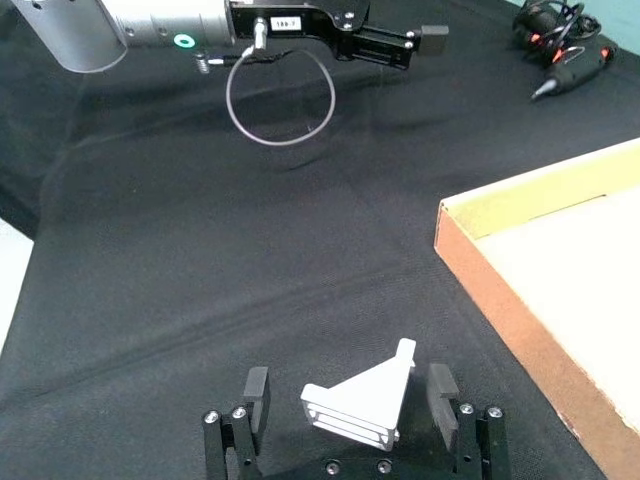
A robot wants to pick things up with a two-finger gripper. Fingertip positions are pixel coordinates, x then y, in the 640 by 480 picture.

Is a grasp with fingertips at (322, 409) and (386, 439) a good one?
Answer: No

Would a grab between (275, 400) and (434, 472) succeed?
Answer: Yes

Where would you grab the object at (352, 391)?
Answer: [[288, 394], [432, 395]]

